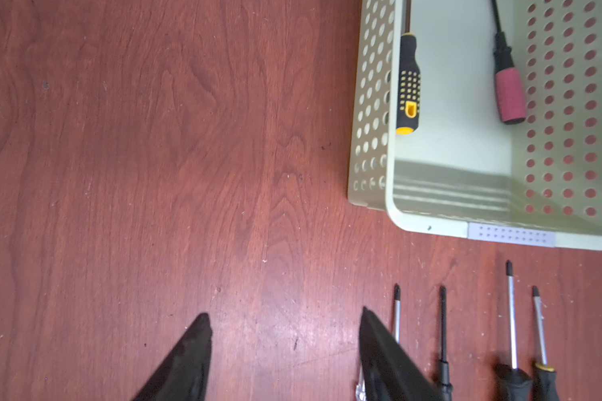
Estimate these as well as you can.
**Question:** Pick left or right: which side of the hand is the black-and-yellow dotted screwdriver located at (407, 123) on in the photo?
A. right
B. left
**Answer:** A

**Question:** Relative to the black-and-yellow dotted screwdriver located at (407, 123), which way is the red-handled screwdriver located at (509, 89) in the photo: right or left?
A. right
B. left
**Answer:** A

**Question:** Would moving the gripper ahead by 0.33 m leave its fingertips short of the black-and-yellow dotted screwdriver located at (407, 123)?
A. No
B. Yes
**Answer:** A

